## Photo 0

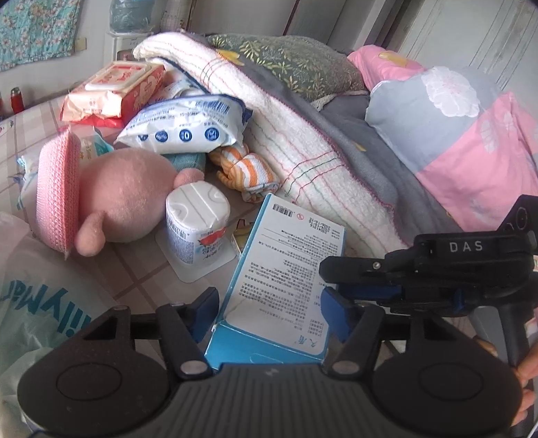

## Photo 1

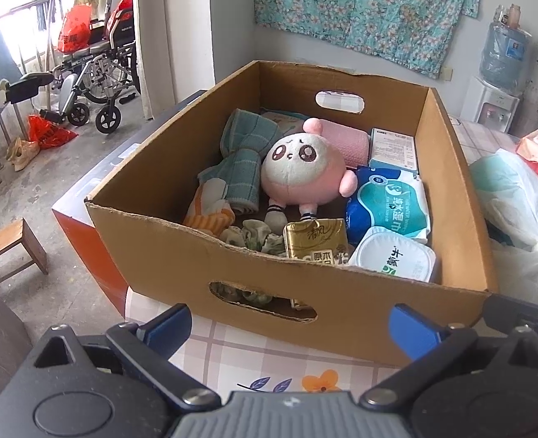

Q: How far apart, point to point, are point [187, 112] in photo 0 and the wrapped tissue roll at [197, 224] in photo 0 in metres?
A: 0.121
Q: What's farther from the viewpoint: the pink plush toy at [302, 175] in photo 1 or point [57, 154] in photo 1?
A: point [57, 154] in photo 1
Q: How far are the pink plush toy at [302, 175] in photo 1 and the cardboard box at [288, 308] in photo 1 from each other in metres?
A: 0.138
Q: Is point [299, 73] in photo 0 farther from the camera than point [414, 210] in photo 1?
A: yes
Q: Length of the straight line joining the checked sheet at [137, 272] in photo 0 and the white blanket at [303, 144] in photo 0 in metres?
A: 0.223
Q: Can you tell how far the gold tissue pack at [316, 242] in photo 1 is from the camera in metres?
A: 0.263
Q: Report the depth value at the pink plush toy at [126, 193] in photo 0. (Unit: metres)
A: 0.163
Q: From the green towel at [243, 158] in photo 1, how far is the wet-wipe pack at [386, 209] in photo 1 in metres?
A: 0.174
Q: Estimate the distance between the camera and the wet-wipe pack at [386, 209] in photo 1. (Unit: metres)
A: 0.295
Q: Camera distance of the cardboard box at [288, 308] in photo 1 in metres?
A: 0.249
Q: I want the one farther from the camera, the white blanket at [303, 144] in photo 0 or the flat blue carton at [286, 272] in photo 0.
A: white blanket
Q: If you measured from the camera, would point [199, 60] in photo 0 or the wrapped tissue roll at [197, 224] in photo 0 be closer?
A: wrapped tissue roll at [197, 224] in photo 0
